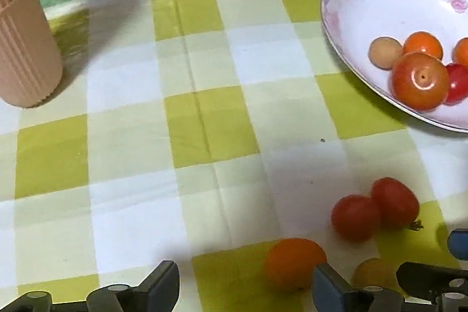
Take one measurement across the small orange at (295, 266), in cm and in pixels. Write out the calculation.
Real size ~ 2.7 cm
Edges: (295, 238), (295, 289)
Apparent size = 289 - 238 = 51 px
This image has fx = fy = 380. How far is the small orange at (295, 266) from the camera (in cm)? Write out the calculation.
Depth = focal length * real size / apparent size = 380 * 2.7 / 51 = 20.1 cm
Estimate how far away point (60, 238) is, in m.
0.21
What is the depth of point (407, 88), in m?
0.22
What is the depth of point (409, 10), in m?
0.29
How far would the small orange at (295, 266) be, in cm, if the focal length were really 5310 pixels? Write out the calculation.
Depth = focal length * real size / apparent size = 5310 * 2.7 / 51 = 281.1 cm
